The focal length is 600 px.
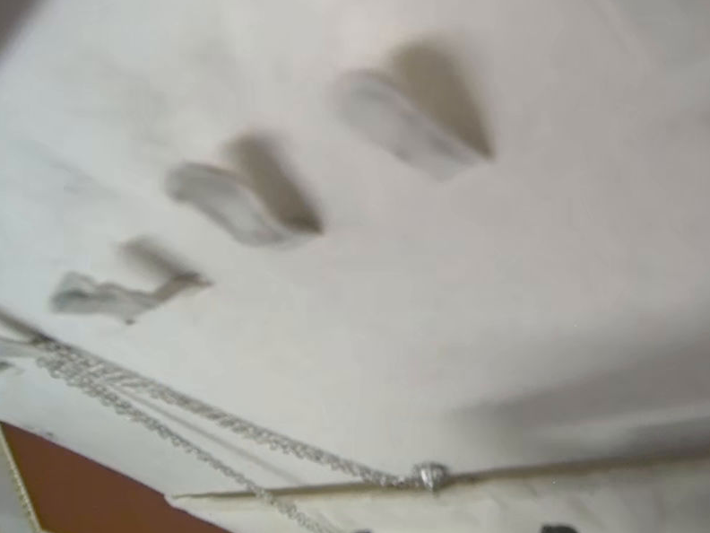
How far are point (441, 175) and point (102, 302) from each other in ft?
0.224

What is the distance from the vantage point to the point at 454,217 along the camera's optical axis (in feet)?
0.218

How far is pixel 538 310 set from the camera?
0.078 meters

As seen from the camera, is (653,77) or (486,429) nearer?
(653,77)

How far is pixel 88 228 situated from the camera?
0.089 m

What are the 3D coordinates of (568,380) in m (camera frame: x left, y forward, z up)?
(-0.033, 0.090, -0.016)

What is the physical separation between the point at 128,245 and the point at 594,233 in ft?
0.206

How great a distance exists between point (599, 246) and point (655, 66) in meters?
0.023

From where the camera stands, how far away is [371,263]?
79mm

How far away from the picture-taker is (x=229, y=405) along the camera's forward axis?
127 millimetres

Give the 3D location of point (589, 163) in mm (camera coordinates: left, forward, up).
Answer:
(-23, 55, 9)

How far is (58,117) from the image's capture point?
7.1cm

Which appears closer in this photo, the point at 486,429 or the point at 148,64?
the point at 148,64

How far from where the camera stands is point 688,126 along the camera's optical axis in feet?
0.161

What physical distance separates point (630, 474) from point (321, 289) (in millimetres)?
65

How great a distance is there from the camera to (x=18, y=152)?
3.11 inches

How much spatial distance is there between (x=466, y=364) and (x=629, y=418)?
0.092ft

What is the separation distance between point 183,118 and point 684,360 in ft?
0.228

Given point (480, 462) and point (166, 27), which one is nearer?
point (166, 27)

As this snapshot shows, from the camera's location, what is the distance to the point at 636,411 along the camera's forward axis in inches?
3.60

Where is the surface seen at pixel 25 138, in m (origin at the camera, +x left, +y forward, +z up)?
(0.037, 0.076, 0.014)

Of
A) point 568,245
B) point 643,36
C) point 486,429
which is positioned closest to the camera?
point 643,36

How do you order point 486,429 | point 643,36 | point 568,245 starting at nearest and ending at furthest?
point 643,36 < point 568,245 < point 486,429
